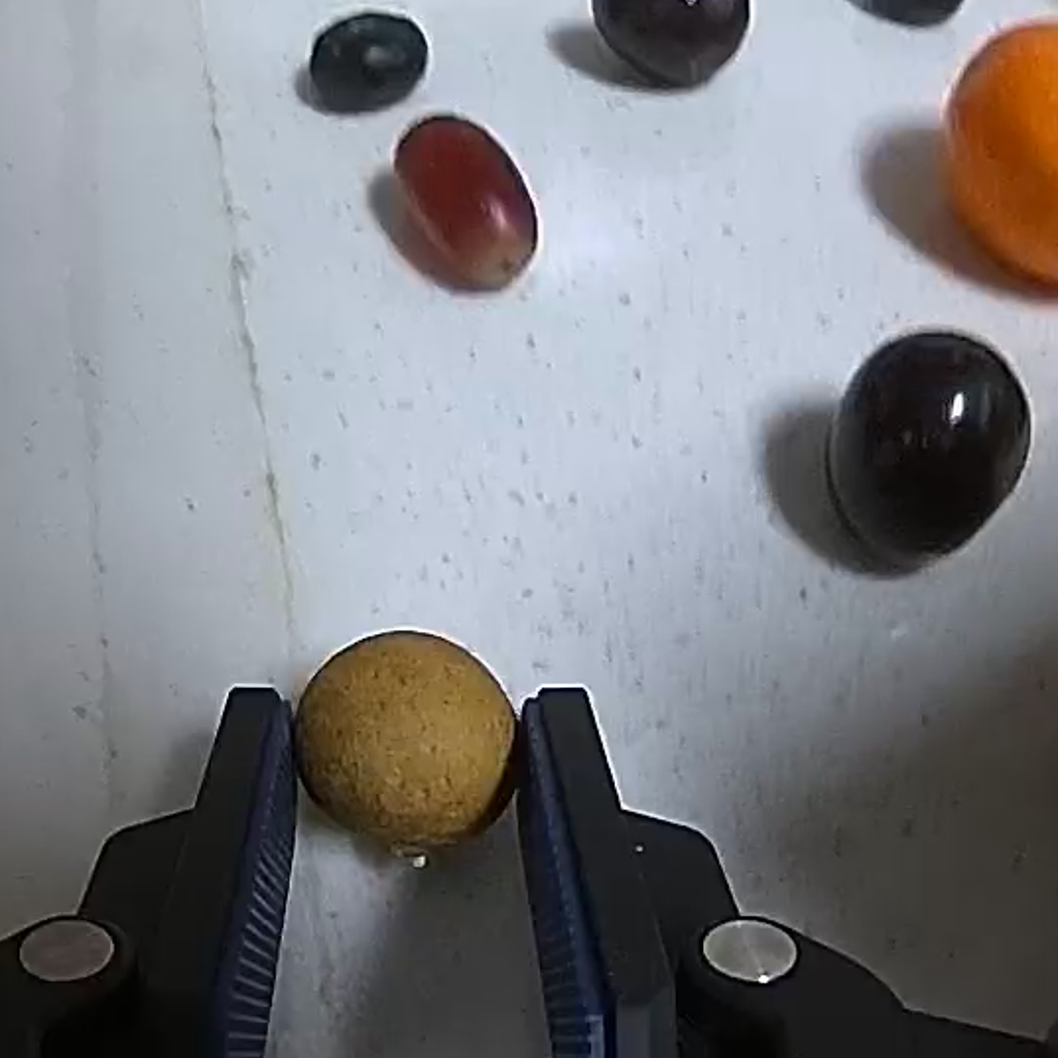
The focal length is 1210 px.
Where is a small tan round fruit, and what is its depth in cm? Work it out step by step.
Location: (406, 727)
Opposite edges: (405, 631), (405, 856)
Apparent size = 856 - 631 = 225 px
Physical size: about 2.2 cm
Distance = focal length * physical size / apparent size = 1210 * 2.2 / 225 = 11.8 cm
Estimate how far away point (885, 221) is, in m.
0.189
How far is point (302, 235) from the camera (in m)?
0.194
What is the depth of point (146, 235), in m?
0.198
